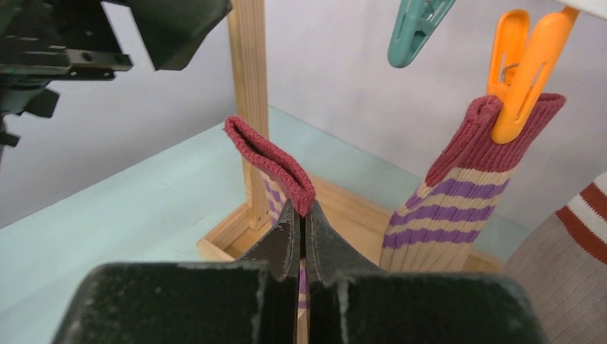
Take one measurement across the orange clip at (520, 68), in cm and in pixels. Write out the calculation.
Actual size ≈ 2.7 cm
Opposite edges: (491, 55), (547, 81)
Apparent size = sqrt((547 - 491)^2 + (81 - 55)^2) = 62 px
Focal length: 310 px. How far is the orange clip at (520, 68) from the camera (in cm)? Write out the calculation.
Distance from the camera = focal length * actual size / apparent size = 310 * 2.7 / 62 = 13.5 cm
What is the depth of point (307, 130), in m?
0.804
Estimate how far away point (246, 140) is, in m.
0.140
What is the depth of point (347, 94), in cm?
68.9
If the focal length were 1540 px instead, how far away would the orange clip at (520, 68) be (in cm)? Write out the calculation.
Distance from the camera = focal length * actual size / apparent size = 1540 * 2.7 / 62 = 67.1 cm
